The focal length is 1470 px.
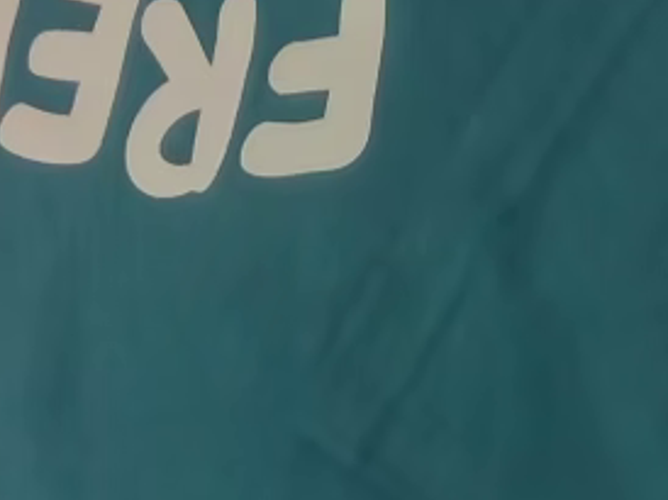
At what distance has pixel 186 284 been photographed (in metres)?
0.341

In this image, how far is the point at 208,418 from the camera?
32.6 centimetres

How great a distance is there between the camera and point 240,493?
31.5cm

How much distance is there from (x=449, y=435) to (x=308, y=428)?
3.4cm

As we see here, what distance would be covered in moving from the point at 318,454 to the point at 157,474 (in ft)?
0.139

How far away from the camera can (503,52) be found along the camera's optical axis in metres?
0.311

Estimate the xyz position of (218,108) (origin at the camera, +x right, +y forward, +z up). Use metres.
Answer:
(-0.027, 0.352, 0.033)

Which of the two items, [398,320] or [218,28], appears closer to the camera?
[398,320]

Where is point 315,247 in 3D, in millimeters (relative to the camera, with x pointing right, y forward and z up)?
(-4, 324, 1)

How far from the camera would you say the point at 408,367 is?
0.301 m

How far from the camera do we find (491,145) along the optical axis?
1.003 ft

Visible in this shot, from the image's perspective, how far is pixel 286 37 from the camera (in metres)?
0.347

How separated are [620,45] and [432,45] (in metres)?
0.045

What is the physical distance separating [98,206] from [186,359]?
0.051 metres

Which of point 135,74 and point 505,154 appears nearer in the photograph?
point 505,154

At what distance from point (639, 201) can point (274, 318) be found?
87mm

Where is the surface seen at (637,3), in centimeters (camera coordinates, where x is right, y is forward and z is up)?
(6.1, 29.7, 5.0)

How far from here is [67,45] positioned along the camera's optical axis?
388mm

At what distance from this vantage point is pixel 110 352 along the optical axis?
0.348 meters

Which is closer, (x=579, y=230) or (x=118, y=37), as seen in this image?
(x=579, y=230)

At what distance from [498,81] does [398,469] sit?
8.4 cm
